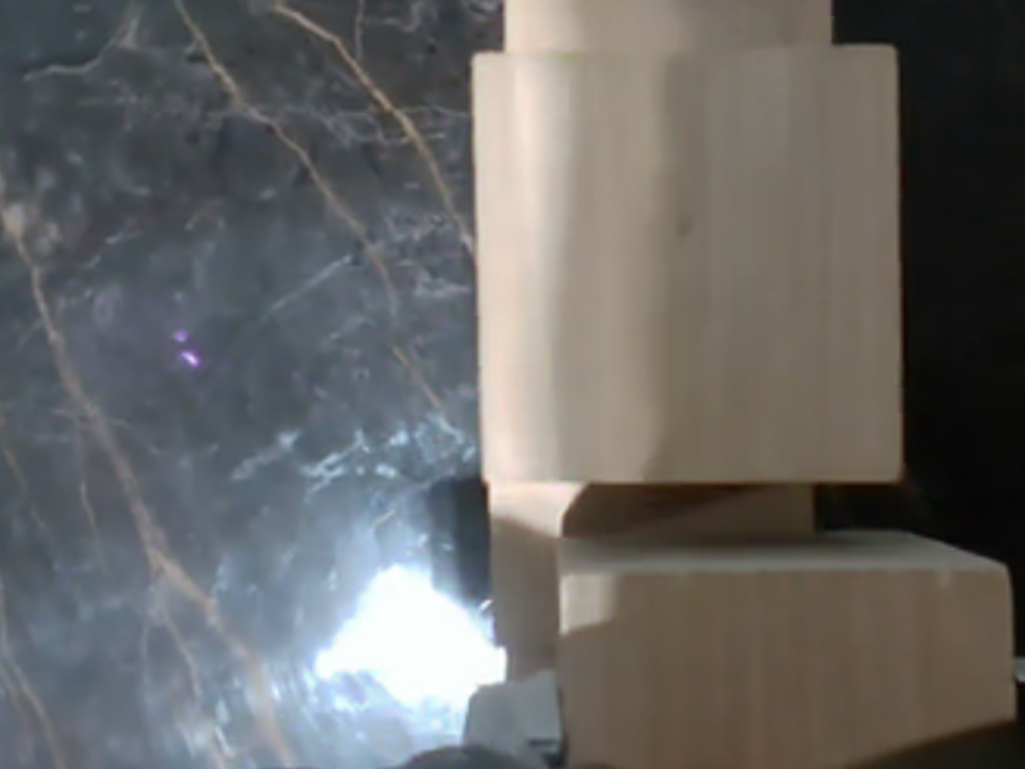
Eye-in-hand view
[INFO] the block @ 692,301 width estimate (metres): 0.057
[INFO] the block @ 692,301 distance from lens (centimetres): 19.4
